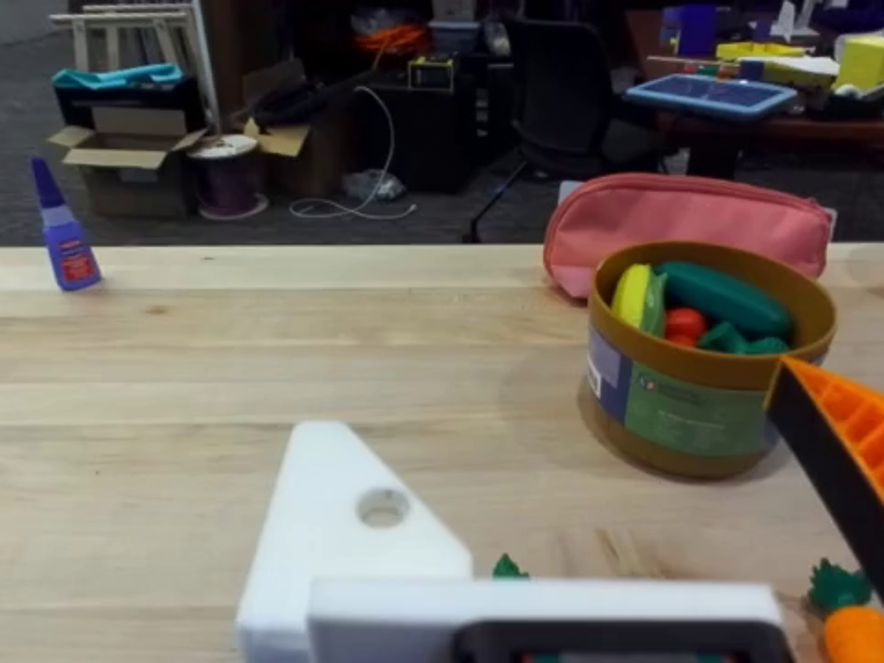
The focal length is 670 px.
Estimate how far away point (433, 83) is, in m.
2.888
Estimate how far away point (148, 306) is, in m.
0.569
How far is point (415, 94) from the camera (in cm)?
289.0
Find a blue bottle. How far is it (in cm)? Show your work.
Location: (65, 232)
Edge pixels: (38, 157), (82, 288)
Size in pixels = sqrt((82 - 38)^2 + (288 - 157)^2) = 138 px
Real size ≈ 11.4 cm
Depth = focal length * real size / size in pixels = 670 * 11.4 / 138 = 55.3 cm
